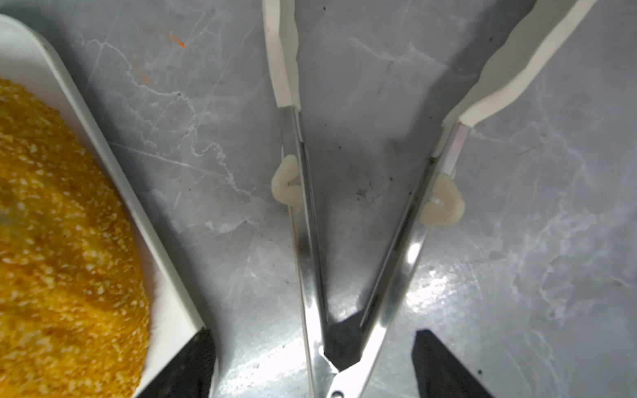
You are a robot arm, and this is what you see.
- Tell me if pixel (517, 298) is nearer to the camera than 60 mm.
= Nope.
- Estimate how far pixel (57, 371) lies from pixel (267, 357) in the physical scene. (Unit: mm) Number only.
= 87
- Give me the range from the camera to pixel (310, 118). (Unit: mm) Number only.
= 133
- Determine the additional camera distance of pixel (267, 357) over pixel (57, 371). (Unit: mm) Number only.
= 43
